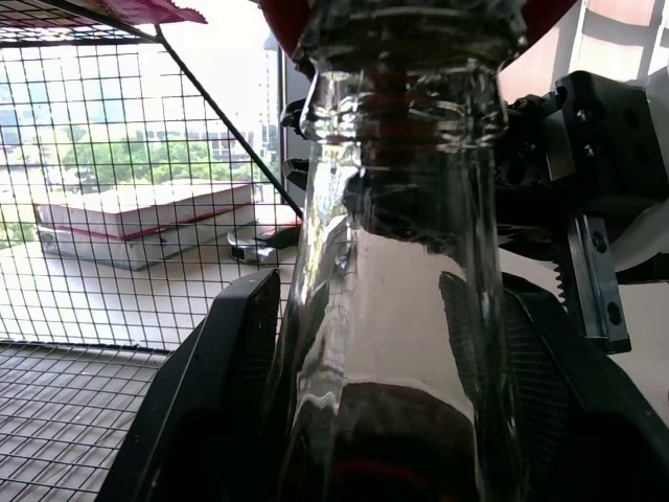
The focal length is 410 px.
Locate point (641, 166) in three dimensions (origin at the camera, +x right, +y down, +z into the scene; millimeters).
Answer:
(85, -24, 113)

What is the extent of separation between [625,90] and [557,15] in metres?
0.061

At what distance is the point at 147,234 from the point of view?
1.498 feet

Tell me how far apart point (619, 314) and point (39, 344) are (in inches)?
14.01

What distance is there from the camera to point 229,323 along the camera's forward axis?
0.070 metres

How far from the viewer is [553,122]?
120 mm

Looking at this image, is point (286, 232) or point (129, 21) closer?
point (129, 21)

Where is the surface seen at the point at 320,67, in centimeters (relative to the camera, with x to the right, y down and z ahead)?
(-0.3, -3.3, 7.2)

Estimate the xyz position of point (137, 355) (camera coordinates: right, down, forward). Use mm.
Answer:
(-140, 72, 292)

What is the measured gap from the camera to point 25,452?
20.6 cm

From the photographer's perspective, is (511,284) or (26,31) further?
(26,31)

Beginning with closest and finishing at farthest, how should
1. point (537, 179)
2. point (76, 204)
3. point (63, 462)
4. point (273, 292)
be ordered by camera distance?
point (273, 292), point (537, 179), point (63, 462), point (76, 204)

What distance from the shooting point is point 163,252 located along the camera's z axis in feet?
1.552

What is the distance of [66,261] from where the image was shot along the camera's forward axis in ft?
1.556

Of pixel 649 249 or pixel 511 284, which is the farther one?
pixel 649 249

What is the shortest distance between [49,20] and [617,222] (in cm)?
26.6

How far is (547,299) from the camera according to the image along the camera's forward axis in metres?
0.081

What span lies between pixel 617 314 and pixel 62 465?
0.795 ft

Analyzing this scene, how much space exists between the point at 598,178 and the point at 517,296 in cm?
5.3

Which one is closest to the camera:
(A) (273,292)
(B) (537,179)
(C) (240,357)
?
(C) (240,357)

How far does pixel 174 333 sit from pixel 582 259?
0.286 meters

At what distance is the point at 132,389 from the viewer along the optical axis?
0.254 m

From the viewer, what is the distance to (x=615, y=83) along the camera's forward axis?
0.120 m
